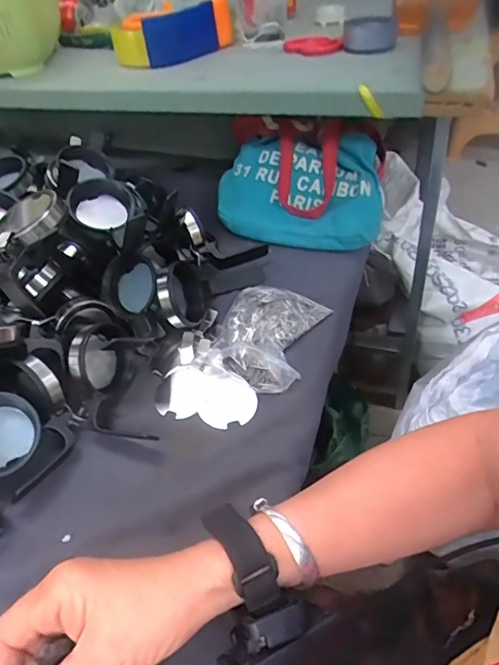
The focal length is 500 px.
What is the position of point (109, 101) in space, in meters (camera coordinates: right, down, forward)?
(-0.181, -0.297, 0.639)

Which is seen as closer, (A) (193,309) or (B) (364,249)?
(A) (193,309)

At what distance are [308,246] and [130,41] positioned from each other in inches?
14.04

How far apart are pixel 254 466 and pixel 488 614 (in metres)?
0.217

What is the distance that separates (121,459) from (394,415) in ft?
2.323

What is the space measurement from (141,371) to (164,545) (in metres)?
0.190

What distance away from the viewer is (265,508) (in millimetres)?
315

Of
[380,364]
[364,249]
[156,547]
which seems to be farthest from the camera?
[380,364]

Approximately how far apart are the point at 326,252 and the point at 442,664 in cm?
44.2

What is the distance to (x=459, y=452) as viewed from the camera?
1.050ft

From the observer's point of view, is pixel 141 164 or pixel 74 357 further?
pixel 141 164

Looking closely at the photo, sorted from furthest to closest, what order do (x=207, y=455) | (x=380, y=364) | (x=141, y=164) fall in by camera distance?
(x=380, y=364) > (x=141, y=164) > (x=207, y=455)

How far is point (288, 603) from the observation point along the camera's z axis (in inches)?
11.20

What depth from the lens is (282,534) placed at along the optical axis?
30.1 cm

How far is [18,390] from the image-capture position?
1.428 ft

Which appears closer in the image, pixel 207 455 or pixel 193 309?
pixel 207 455

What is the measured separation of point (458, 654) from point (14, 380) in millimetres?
421

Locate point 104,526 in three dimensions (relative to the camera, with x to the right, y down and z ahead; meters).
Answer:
(-0.115, 0.154, 0.394)

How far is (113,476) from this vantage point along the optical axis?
0.426 m

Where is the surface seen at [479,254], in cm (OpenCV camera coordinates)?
(49.9, -16.9, 107.7)

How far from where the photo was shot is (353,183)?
61.6cm

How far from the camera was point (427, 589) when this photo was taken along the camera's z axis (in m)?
0.436

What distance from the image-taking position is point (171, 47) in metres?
0.690
